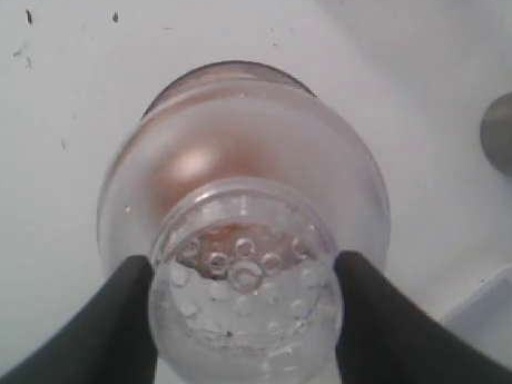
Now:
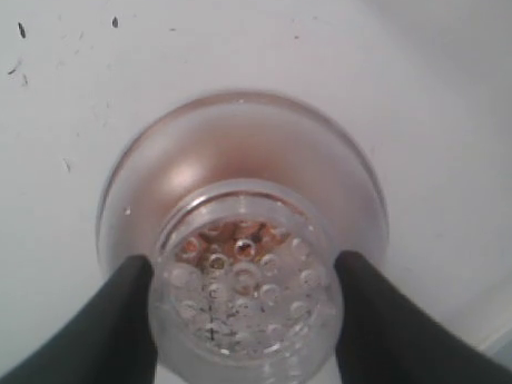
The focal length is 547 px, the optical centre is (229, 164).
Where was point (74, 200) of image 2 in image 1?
[65, 176]
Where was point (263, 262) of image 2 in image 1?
moved
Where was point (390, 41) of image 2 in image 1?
[354, 53]
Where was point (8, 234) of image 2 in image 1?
[0, 204]
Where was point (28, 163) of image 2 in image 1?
[25, 138]
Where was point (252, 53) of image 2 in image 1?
[235, 54]
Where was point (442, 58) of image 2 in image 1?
[397, 71]
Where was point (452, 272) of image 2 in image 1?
[401, 258]
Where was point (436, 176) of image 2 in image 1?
[390, 173]
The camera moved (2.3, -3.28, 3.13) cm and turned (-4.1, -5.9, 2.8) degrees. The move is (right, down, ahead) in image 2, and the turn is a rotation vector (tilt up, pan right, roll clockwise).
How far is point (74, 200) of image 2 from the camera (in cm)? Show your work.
Same point in image 1: (65, 176)
Lens distortion: small
Corrected for the turn = (65, 176) rotated by (4.1, 5.9, -2.8) degrees = (125, 143)
Disparity in y = 143 − 200 = -57 px
Pixels from centre = 143 − 164 = -21 px
Depth = (focal length × move down − pixels from centre × move ahead) ÷ disparity = (547 × (-3.28) − (-21) × 3.13) ÷ (-57) = (-1794.16 − (-65.73)) ÷ (-57) = -1728.43 ÷ (-57) = 30.3 cm
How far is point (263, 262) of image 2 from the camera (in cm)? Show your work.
Same point in image 1: it moved, so can't triangulate
Estimated depth ≈ 10.6 cm
